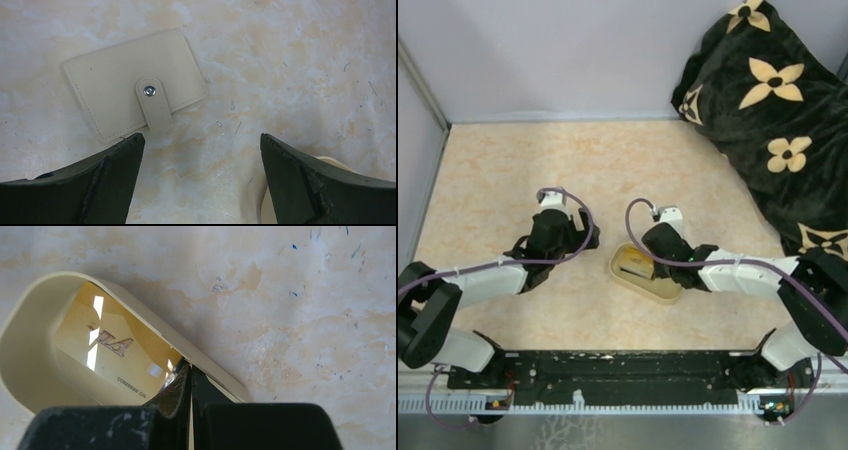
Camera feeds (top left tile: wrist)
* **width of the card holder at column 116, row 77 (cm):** 10
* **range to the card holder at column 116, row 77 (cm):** 17
